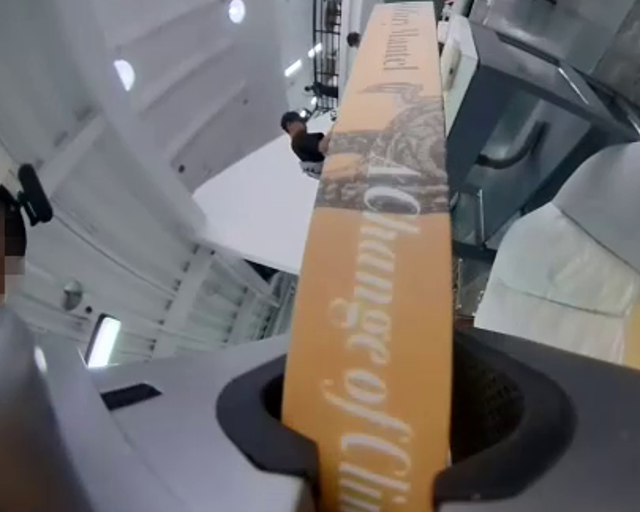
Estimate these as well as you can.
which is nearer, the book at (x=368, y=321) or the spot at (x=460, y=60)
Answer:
Pretty sure it's the book at (x=368, y=321).
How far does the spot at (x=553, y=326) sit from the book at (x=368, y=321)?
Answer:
63.1 centimeters or so.
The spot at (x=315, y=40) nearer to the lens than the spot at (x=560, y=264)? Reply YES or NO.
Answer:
NO
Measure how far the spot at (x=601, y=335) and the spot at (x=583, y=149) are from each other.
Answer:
Just about 46.4 centimeters.
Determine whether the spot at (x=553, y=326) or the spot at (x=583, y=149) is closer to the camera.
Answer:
It's the spot at (x=583, y=149).
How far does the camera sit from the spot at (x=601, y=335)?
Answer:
That's 31.3 centimeters.
